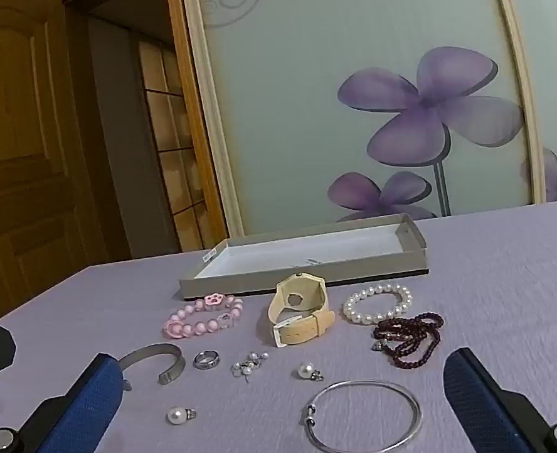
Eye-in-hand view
Am I right that the surface at (5,142) is closer to the camera than the surface at (410,116), or not? Write 1 for yes and 0 for no.
0
Which sits further from the lens, the surface at (243,124) or the surface at (262,258)?
surface at (243,124)
What's the range from the camera to the surface at (331,183)? (in mm) Roughly is fine. Number only.
967
depth check: the surface at (221,296) beyond the surface at (145,382)? Write 1 for yes and 0 for no.
1
